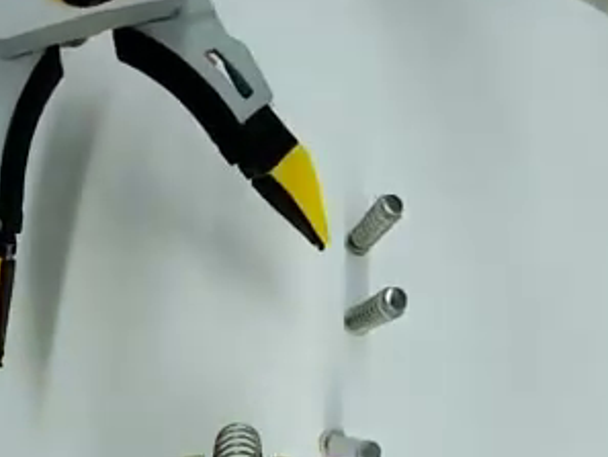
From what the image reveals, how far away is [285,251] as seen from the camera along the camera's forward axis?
26.2 centimetres

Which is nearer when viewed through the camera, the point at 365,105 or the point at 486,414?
the point at 486,414

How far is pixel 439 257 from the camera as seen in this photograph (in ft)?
0.938

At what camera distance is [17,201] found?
14.5 cm

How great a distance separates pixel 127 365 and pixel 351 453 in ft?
0.420

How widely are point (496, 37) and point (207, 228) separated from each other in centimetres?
38.7

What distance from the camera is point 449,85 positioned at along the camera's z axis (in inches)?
14.20

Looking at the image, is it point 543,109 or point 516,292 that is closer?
point 516,292

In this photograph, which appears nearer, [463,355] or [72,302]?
[72,302]

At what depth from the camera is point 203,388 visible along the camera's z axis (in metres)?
0.220

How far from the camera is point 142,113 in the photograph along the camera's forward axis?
28.2 cm

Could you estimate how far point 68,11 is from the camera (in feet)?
0.380

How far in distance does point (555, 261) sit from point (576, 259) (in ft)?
0.097

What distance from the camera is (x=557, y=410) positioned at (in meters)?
0.263

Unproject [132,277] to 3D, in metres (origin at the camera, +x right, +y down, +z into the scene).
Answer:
(-0.099, 0.028, 0.235)

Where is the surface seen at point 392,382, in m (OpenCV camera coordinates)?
(0.055, 0.090, 0.245)

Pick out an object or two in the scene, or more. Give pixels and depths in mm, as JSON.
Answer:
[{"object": "bare pin", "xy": [351, 445], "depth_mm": 186}]

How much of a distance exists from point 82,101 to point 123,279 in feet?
0.469
